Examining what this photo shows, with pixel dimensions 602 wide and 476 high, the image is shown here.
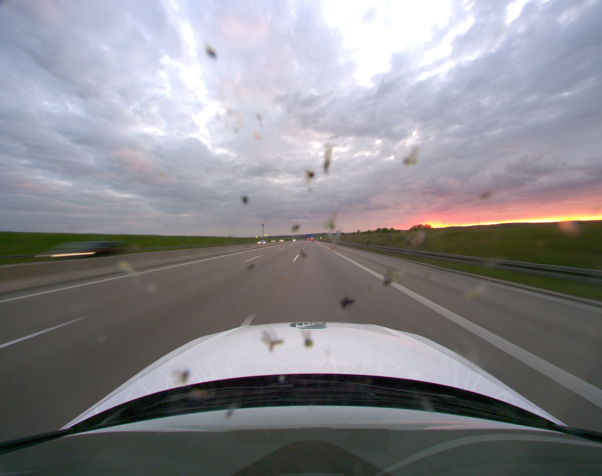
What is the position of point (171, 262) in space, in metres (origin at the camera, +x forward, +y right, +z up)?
(15.35, -9.08, -1.70)

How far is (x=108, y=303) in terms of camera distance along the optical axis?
5.52 metres

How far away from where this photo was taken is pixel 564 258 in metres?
7.89

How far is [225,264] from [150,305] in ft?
29.5

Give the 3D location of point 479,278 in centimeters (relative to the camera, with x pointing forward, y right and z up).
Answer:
(778, 603, -142)

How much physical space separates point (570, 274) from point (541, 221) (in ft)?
23.9

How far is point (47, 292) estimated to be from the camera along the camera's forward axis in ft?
23.0

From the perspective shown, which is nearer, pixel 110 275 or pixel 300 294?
pixel 300 294

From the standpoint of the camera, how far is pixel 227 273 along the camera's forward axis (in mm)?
10111

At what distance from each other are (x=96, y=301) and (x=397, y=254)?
16.6m

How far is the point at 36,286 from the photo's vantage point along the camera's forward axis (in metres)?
7.73

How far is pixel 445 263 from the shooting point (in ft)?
36.9

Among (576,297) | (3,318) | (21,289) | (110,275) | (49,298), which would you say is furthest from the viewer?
(110,275)

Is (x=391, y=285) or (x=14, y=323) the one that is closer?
(x=14, y=323)

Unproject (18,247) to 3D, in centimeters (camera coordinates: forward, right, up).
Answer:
(2522, -3212, -123)

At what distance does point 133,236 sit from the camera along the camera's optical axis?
44078mm

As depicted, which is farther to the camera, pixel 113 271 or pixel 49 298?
pixel 113 271

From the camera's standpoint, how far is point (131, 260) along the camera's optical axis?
12.0m

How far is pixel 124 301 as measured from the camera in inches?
225

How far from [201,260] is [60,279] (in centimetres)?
872

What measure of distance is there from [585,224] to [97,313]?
1583 cm

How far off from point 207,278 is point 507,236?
1418 centimetres

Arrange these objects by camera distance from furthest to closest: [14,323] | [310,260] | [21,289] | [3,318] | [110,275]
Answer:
[310,260]
[110,275]
[21,289]
[3,318]
[14,323]
